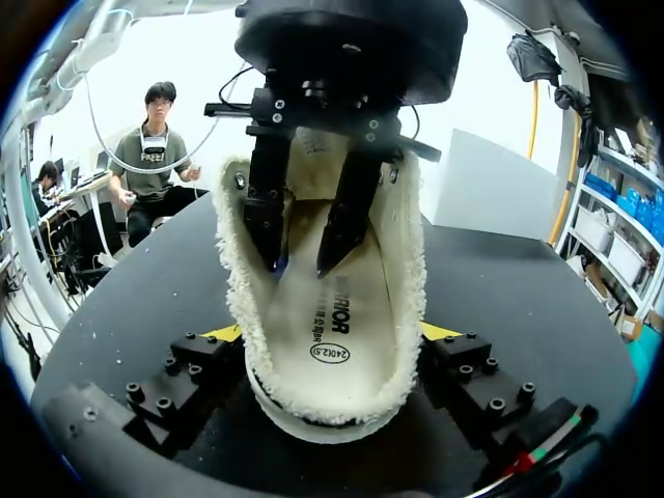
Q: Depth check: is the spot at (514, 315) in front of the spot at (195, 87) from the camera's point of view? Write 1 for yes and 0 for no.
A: 1
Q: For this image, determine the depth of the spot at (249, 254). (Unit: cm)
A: The spot at (249, 254) sits 11.3 cm from the camera.
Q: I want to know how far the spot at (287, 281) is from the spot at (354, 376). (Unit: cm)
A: distance from the spot at (287, 281) to the spot at (354, 376) is roughly 7.4 cm
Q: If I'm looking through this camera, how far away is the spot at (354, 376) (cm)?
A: In camera coordinates, the spot at (354, 376) has a depth of 7.4 cm.
